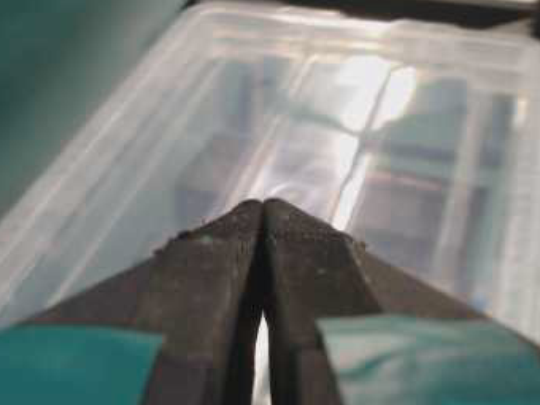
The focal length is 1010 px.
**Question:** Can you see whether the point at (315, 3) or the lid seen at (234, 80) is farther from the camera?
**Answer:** The point at (315, 3).

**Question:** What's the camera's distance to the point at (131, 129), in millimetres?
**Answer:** 460 millimetres.

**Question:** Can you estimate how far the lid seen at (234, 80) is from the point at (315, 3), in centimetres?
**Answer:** 39.5 centimetres.

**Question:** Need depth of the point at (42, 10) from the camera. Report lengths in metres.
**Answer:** 0.610 metres.

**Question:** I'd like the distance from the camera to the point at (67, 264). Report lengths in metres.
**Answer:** 0.411 metres.

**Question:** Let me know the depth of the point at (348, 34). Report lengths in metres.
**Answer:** 0.485 metres.

